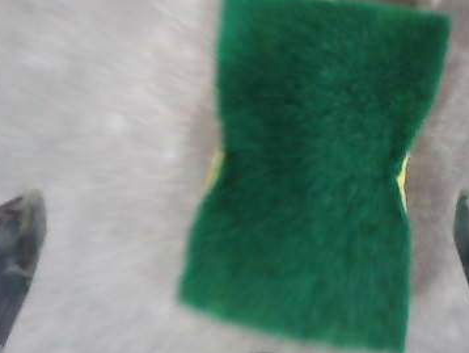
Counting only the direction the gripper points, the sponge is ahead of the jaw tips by 1.5 inches.
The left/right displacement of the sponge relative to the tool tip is 0.7 inches to the right.
